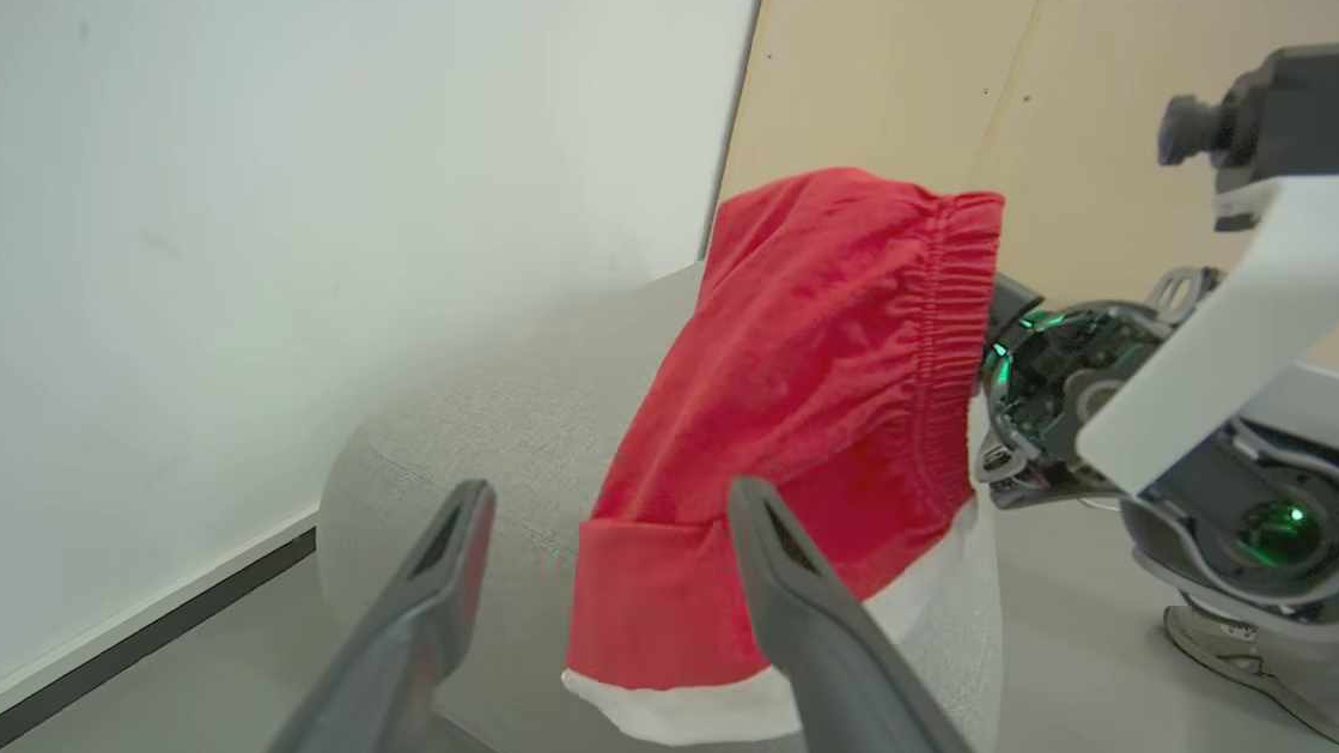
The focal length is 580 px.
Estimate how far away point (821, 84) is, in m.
1.294
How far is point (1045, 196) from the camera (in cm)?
120.1
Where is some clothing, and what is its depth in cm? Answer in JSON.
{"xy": [815, 388], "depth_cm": 18.6}
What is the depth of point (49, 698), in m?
0.560
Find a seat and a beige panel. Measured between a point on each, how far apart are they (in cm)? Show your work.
Seat: pixel (501, 425), depth: about 49.9 cm
Beige panel: pixel (908, 89), depth: about 123.3 cm
Gap across the image: about 107.2 cm
Depth gap = 123.3 - 49.9 = 73.4 cm
Distance = sqrt(gap across the image^2 + depth gap^2) = sqrt(107.2^2 + 73.4^2) = 129.9 cm
